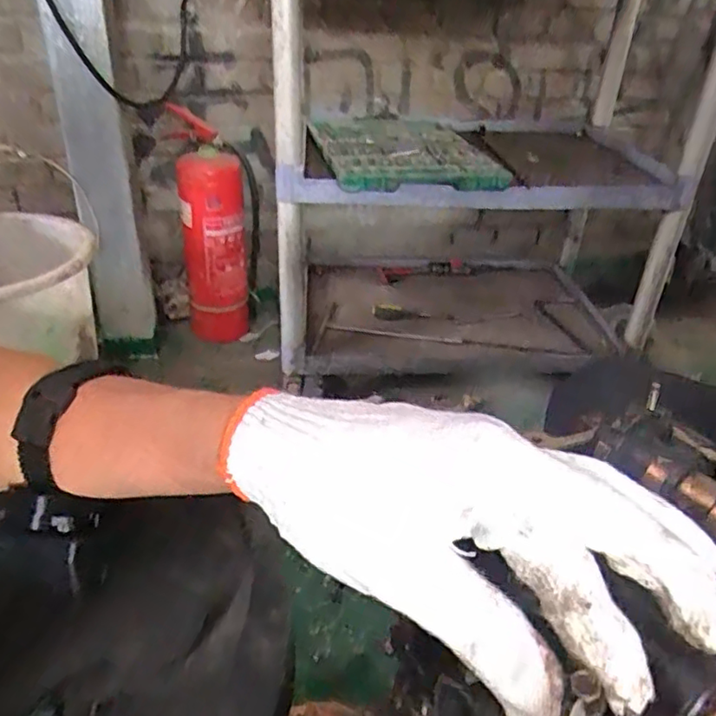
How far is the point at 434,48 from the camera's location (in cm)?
124.2

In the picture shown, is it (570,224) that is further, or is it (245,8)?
(570,224)

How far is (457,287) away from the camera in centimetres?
136.1

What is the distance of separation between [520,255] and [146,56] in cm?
88.0

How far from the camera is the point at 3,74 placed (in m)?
1.09

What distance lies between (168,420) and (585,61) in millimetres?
1322

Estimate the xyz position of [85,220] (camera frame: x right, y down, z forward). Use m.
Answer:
(-0.488, -0.247, 1.090)

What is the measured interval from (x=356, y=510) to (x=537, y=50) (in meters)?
1.19

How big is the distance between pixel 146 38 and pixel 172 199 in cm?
30.4

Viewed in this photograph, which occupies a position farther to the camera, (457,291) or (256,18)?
(457,291)

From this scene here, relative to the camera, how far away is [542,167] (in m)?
1.04

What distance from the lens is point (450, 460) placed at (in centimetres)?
19.2

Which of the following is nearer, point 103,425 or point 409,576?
point 409,576

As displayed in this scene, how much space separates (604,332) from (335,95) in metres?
0.73

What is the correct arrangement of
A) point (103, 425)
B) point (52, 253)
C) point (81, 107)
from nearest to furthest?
point (103, 425), point (81, 107), point (52, 253)

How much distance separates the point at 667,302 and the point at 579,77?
2.505 feet

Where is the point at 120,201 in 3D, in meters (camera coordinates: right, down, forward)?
(-0.424, -0.280, 1.082)

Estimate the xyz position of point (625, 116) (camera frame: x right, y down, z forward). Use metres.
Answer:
(0.631, -0.569, 1.385)

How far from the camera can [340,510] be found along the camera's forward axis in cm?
20.3

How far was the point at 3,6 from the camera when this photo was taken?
1047mm

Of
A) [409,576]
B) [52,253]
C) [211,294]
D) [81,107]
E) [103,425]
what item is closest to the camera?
[409,576]

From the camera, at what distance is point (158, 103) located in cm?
115.7

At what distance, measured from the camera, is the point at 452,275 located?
4.461 ft
